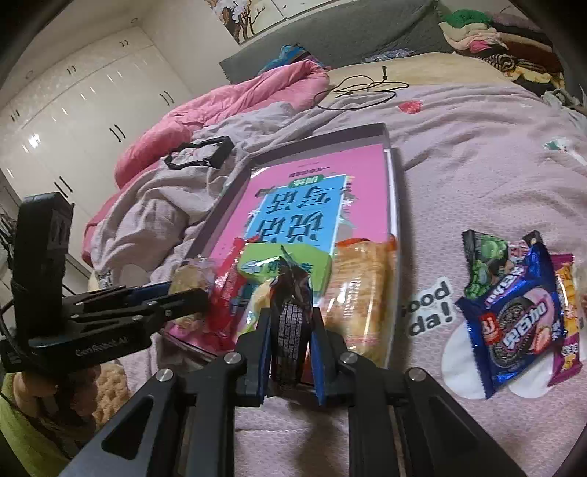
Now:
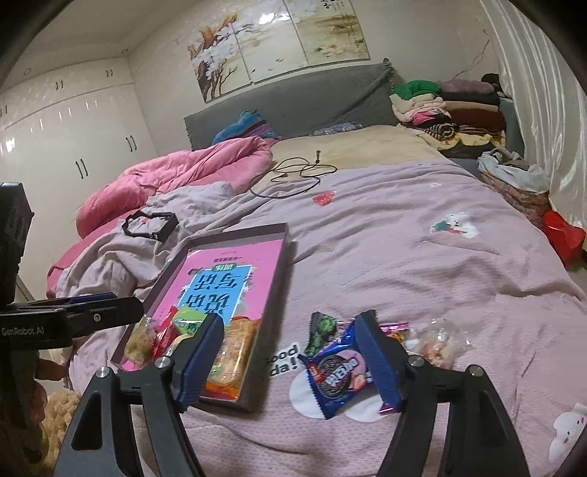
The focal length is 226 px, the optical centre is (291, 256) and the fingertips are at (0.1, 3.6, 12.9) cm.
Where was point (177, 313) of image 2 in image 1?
[245, 248]
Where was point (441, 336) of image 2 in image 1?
out of view
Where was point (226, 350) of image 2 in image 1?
[341, 296]
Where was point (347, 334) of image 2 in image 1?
[531, 263]
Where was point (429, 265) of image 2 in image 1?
[567, 185]
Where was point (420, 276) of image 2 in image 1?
[563, 196]
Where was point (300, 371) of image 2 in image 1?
[457, 325]
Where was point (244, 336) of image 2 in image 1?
[375, 270]
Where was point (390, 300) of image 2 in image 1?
[548, 221]
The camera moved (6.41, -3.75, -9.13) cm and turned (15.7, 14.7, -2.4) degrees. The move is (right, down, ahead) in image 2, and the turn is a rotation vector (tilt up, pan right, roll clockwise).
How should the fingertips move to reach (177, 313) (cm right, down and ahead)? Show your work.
In image 1: (245, 248)
Lens distortion: too large to triangulate
Estimated depth ≈ 27.6 cm
Right of the camera ≈ -15.7 cm
Down from the camera ≈ 7.8 cm
Offset = (right, down, depth) - fingertips = (-15.7, 7.8, 27.6) - (0.1, 3.6, 12.9) = (-15.8, 4.2, 14.7) cm
Between the fingers? no
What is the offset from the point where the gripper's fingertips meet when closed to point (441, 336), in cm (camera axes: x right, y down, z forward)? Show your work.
In image 1: out of view, so can't triangulate
Estimated depth ≈ 16.1 cm
Right of the camera ≈ 13.5 cm
Down from the camera ≈ 7.2 cm
Offset = (right, down, depth) - fingertips = (13.5, 7.2, 16.1) - (0.1, 3.6, 12.9) = (13.4, 3.6, 3.2) cm
Between the fingers? no
